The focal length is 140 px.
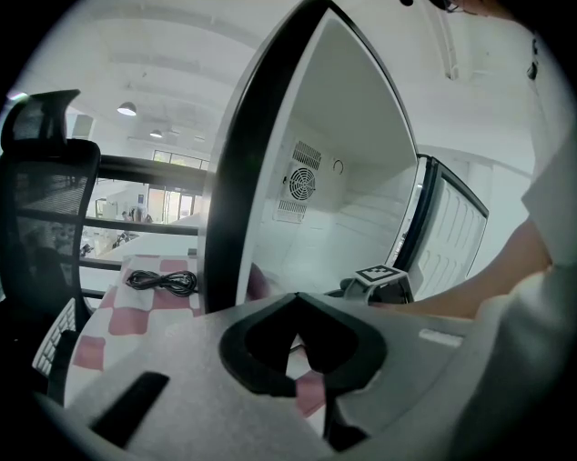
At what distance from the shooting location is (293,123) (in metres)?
0.259

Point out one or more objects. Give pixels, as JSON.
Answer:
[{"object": "coiled black cable", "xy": [162, 280]}, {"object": "eggplant", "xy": [257, 280]}]

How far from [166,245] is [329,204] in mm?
615

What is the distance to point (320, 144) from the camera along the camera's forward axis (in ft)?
1.066

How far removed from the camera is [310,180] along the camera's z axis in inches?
13.97

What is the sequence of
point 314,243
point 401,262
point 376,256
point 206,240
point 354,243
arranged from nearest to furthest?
point 206,240
point 401,262
point 376,256
point 354,243
point 314,243

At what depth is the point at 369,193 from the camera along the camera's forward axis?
1.199ft

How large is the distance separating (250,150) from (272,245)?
1.040 ft

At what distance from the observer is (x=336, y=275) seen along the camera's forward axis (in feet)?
1.463

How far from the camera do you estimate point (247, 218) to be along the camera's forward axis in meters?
0.077

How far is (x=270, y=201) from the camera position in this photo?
1.044 feet

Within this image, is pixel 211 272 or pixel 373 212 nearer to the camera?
pixel 211 272

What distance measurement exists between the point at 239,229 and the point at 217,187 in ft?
0.086

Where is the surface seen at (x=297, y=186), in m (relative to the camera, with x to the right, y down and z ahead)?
(0.022, -0.111, 0.338)

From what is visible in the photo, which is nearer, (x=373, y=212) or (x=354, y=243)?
(x=373, y=212)

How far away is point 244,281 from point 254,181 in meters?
0.067

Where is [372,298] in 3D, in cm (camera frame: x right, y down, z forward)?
(11.7, 9.6, 16.2)

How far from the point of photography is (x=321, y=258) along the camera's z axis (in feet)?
1.642
